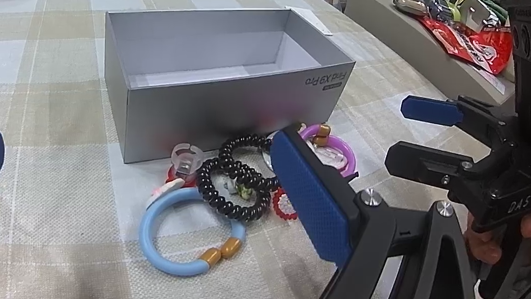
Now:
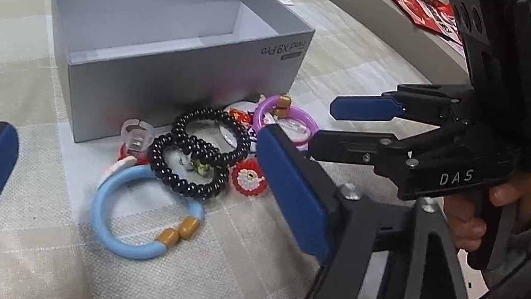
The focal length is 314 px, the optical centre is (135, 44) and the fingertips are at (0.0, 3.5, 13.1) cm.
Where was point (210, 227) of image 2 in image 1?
[250, 248]
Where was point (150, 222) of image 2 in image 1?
[194, 242]
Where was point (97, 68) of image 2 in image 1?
[151, 93]
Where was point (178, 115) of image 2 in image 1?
[225, 141]
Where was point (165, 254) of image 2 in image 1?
[206, 272]
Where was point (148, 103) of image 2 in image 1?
[197, 129]
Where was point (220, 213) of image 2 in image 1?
[260, 235]
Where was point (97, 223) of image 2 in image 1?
[144, 240]
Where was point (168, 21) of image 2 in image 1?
[214, 50]
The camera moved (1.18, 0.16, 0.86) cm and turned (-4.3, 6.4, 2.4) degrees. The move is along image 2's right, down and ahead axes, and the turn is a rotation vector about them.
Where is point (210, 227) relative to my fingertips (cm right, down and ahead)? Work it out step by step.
Match in image 1: (250, 248)
Lens distortion: too large to triangulate
Estimated depth ~ 14.7 cm
Right of the camera ~ 4.1 cm
Down from the camera ~ 10.0 cm
Offset = (right, down, depth) - fingertips = (4.1, 10.0, 14.7) - (0.0, 3.5, 13.1) = (4.1, 6.5, 1.6) cm
Between the fingers? no
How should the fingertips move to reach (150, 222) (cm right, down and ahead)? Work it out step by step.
Match in image 1: (194, 242)
Lens distortion: too large to triangulate
Estimated depth ~ 14.9 cm
Right of the camera ~ 0.8 cm
Down from the camera ~ 9.5 cm
Offset = (right, down, depth) - fingertips = (0.8, 9.5, 14.9) - (0.0, 3.5, 13.1) = (0.8, 6.0, 1.8) cm
Between the fingers? no
